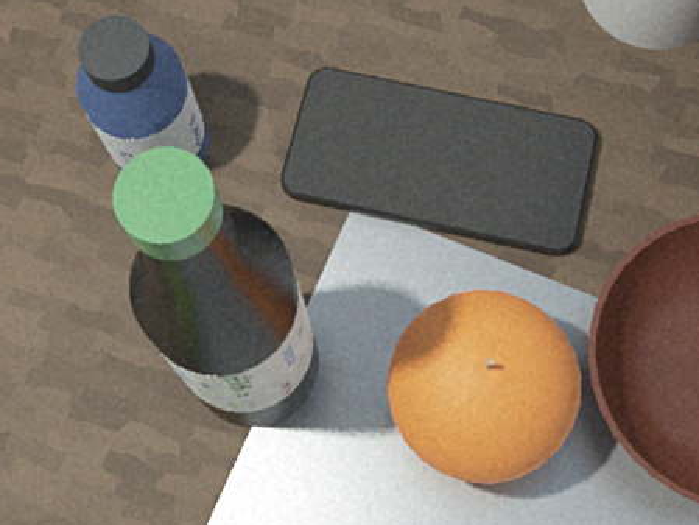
Estimate, in the real 3D scene, the distance from the bottle at pixel x=136, y=91 to point x=505, y=214. Measure in mm. Number only.
182
Looking at this photo, what's the depth of point x=175, y=243? Measure in mm. Number only.
371
How far away from the viewer does point x=505, y=214 sit? Measure in mm. Number only.
602
